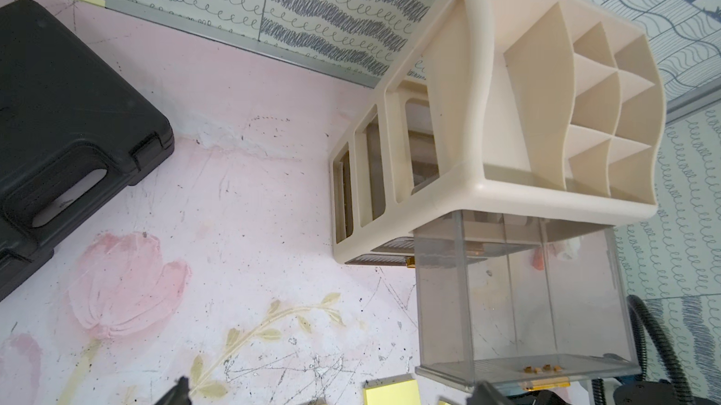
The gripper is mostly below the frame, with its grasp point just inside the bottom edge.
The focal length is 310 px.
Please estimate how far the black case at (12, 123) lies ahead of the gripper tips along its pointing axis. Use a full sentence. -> In the gripper's forward direction, the gap from the tips to the black case at (12, 123) measures 22.7cm.
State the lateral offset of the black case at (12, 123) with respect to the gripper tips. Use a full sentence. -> The TCP must translate sideways to align with the black case at (12, 123), by 28.6cm to the left.
